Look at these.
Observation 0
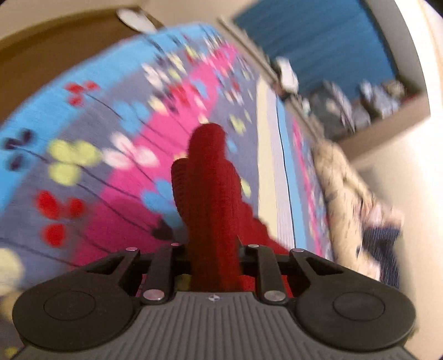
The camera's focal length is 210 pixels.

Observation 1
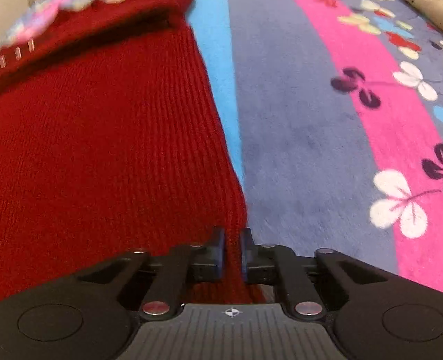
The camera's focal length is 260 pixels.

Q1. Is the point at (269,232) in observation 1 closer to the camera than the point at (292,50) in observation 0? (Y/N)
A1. Y

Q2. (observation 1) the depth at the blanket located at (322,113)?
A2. 229 mm

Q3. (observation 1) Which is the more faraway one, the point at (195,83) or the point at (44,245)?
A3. The point at (195,83)

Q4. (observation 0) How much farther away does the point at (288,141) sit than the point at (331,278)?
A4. 1034 mm

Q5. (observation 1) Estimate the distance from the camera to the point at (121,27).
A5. 296 mm

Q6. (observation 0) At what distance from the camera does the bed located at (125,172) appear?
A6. 260 mm

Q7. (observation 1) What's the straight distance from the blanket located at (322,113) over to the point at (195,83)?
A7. 127 mm

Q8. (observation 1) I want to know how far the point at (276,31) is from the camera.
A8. 310 mm

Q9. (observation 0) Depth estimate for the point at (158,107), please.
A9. 371 mm

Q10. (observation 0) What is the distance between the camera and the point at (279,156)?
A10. 823 mm

